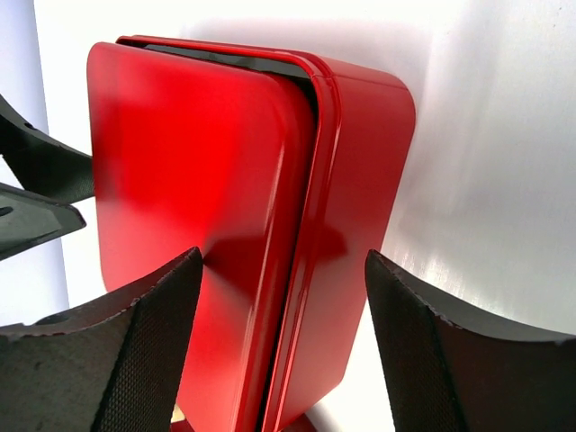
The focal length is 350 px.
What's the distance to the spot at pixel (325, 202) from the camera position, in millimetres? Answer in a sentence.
The estimated depth of the spot at pixel (325, 202) from the camera is 119 mm.

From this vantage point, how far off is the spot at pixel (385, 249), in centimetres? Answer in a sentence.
The spot at pixel (385, 249) has a depth from the camera of 16.9 cm.

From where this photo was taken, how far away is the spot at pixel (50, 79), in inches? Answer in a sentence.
The spot at pixel (50, 79) lies at roughly 21.7 in from the camera.

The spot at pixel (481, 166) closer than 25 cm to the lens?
yes

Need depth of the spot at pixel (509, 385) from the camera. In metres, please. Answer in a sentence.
From the lens, the spot at pixel (509, 385) is about 0.056 m away.

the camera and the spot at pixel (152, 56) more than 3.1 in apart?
yes

